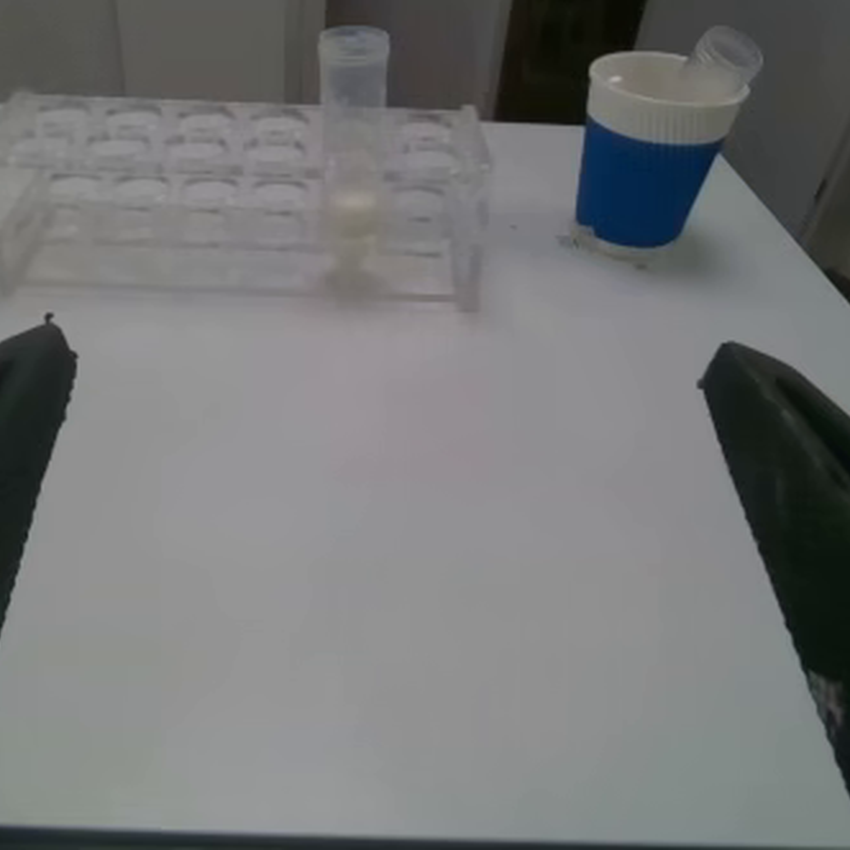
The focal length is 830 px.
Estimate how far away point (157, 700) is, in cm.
25.1
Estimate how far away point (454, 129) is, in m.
0.419
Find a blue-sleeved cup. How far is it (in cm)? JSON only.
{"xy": [659, 116], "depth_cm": 39.9}
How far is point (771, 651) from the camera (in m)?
0.269
